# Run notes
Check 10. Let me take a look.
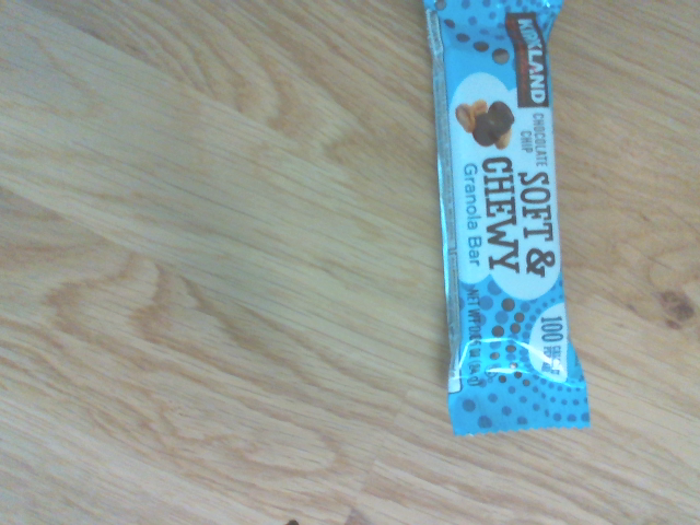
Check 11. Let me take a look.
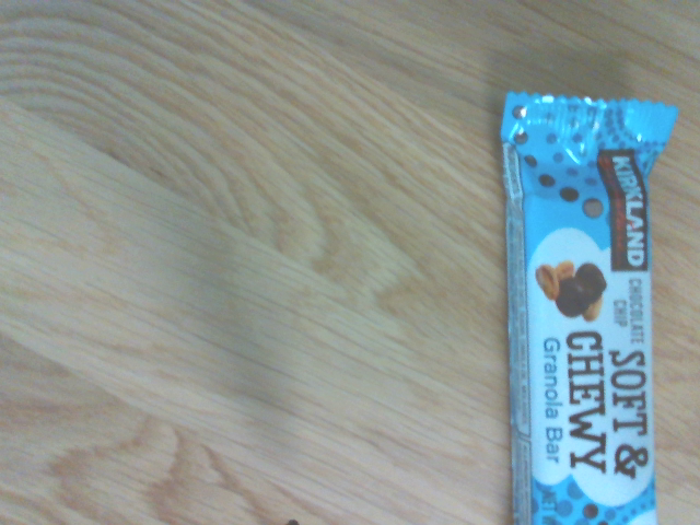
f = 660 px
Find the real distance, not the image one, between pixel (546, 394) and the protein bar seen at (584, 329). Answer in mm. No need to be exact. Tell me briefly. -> ~18mm
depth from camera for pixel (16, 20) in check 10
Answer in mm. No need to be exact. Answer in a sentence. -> It's roughly 199mm from the lens.
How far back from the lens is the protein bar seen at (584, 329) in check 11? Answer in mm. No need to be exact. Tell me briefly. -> 160mm.
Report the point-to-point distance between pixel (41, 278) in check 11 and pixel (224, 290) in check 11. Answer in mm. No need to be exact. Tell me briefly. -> Looks like 46mm.
